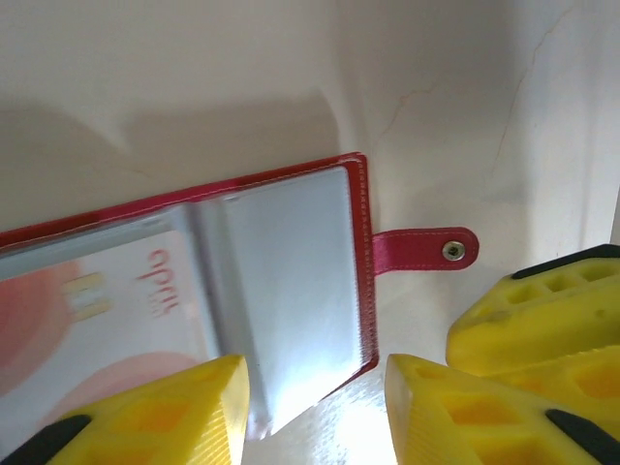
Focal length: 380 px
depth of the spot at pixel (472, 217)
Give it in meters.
0.232 m

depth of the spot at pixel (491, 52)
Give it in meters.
0.209 m

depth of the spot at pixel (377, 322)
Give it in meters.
0.191 m

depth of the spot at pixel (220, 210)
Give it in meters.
0.116 m

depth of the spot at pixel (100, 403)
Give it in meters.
0.069 m

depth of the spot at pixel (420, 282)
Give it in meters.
0.209 m

